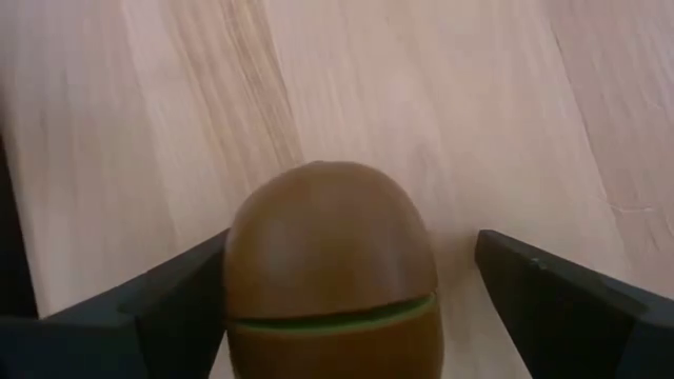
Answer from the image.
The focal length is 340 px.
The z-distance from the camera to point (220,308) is 8 centimetres.
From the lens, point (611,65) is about 12 centimetres away.
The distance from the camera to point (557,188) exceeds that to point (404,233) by 3 centimetres.
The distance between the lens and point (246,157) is 12 centimetres.
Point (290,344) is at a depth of 7 centimetres.
